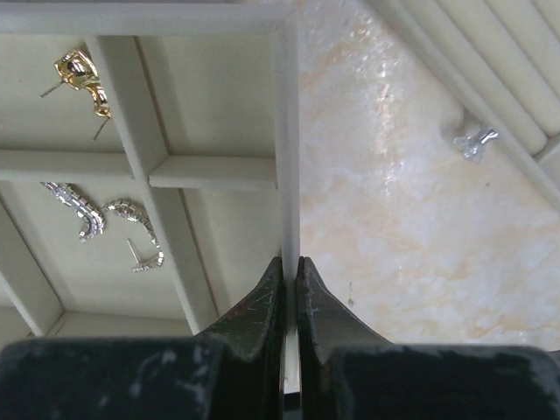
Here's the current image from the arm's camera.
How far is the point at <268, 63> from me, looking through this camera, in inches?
4.4 inches
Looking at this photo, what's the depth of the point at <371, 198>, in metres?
0.229 metres
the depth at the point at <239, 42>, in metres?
0.111 metres
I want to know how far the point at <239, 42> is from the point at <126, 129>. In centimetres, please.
4.3 centimetres
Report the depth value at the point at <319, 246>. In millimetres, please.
245 millimetres
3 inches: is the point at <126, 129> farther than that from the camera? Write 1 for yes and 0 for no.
1
